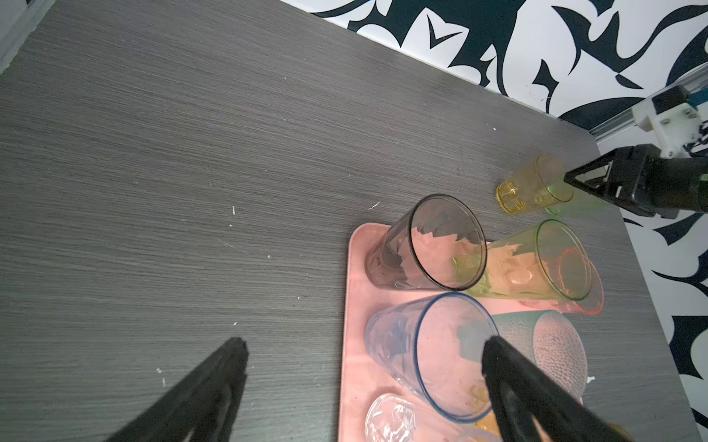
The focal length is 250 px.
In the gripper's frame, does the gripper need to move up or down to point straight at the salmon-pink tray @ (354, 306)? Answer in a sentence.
It's down.
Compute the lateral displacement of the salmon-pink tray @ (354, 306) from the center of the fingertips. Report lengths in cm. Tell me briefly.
About 0.7 centimetres left.
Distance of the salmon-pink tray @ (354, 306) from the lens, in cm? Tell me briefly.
Estimated at 31.1 centimetres.
